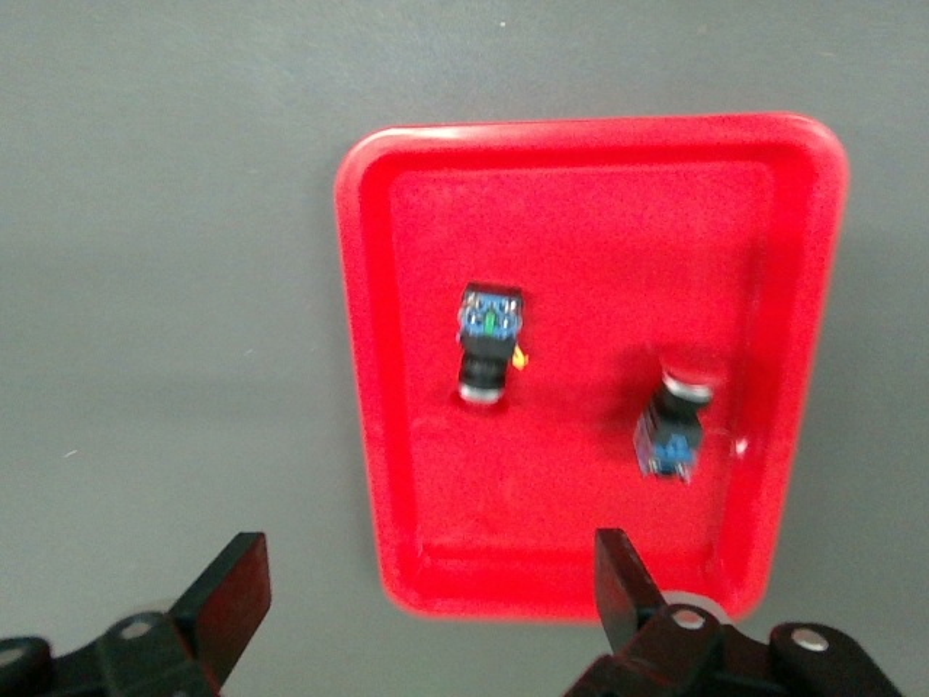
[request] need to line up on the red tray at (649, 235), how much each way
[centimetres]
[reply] Right 11.5 cm and up 11.7 cm
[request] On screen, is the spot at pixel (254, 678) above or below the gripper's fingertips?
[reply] Below
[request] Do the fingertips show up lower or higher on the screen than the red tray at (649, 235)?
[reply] Lower
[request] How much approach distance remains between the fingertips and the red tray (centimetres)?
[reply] 17.4 cm
